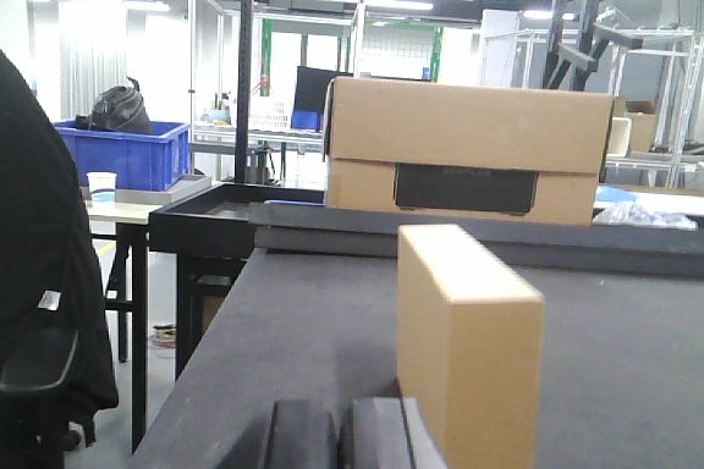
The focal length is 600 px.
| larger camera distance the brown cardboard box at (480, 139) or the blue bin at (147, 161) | The blue bin. |
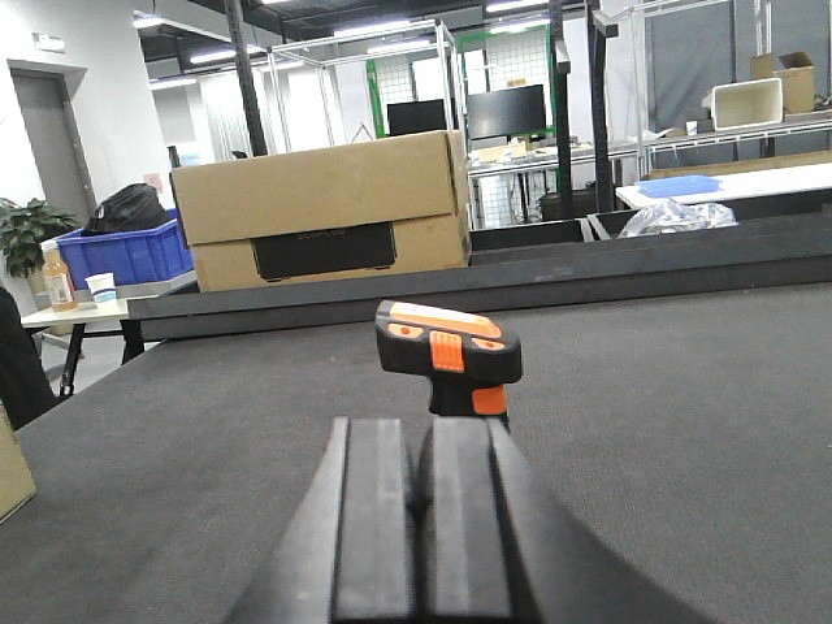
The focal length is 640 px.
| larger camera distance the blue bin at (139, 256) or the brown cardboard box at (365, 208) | The blue bin. |
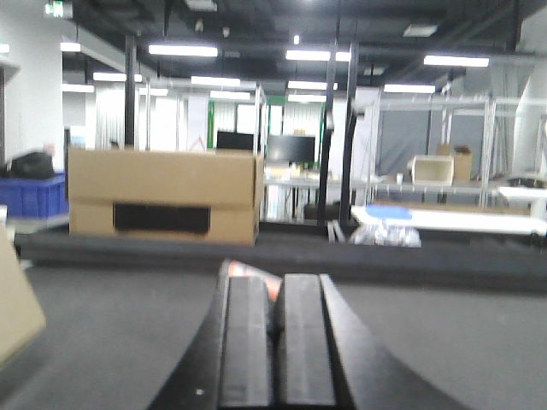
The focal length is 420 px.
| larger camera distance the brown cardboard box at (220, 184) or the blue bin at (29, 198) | The blue bin. |
